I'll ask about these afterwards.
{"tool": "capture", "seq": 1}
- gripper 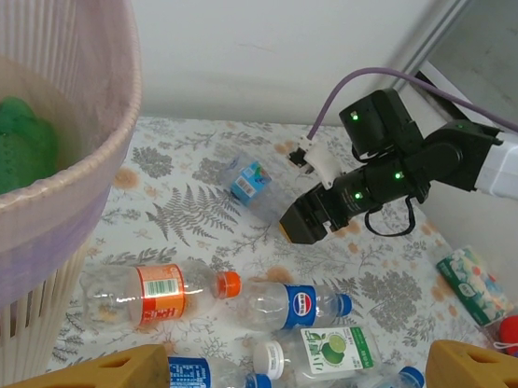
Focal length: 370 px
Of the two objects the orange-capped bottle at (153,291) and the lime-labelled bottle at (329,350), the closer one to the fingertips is the orange-capped bottle.
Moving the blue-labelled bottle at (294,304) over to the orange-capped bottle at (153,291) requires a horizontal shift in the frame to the left.
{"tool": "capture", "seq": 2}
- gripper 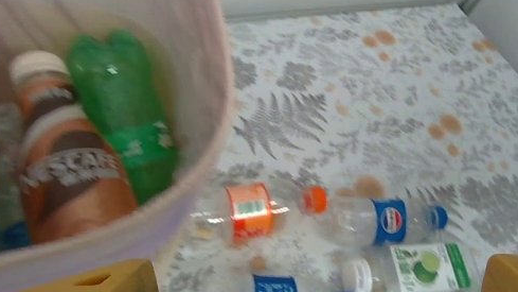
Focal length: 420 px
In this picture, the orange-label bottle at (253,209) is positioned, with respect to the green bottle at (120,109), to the right.
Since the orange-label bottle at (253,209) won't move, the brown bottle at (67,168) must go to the right in the image to meet it.
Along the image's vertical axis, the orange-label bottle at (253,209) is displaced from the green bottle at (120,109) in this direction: down.
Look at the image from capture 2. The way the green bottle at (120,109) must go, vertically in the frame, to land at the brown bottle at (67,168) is down.
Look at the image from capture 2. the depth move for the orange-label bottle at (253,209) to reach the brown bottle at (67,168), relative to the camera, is closer
